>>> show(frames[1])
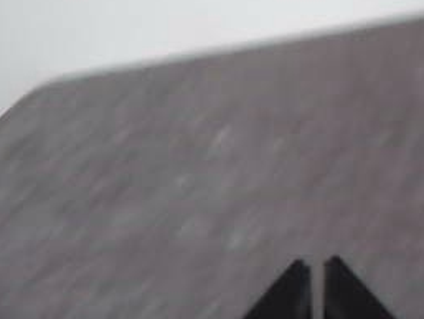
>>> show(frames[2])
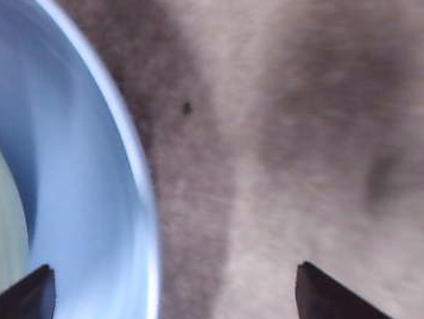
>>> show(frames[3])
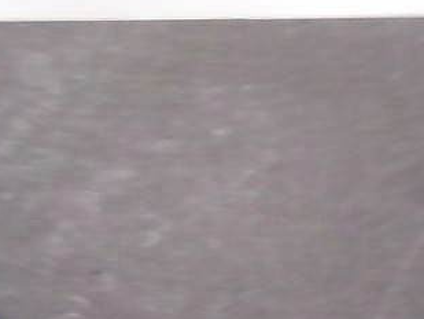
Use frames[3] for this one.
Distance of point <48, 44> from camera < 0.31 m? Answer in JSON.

{"value": false}

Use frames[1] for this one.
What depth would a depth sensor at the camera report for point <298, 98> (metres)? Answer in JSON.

{"value_m": 0.779}

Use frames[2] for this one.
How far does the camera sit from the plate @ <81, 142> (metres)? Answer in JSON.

{"value_m": 0.170}

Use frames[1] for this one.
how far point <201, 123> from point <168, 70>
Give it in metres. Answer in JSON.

{"value_m": 0.184}

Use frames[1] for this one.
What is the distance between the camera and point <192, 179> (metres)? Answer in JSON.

{"value_m": 0.740}

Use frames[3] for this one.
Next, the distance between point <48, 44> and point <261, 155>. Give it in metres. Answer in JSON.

{"value_m": 0.324}

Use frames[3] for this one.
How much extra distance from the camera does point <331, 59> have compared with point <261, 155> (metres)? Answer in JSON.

{"value_m": 0.156}

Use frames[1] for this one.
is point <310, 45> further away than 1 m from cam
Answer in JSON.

{"value": false}

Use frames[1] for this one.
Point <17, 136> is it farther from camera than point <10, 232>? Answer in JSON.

{"value": true}

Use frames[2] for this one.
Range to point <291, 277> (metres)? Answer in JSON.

{"value_m": 0.156}

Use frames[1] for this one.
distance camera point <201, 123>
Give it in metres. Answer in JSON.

{"value_m": 0.825}

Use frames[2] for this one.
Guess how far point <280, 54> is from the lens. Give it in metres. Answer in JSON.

{"value_m": 0.149}

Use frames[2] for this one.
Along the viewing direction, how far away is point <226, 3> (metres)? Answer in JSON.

{"value_m": 0.153}

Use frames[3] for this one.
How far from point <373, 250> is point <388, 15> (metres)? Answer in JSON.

{"value_m": 0.425}

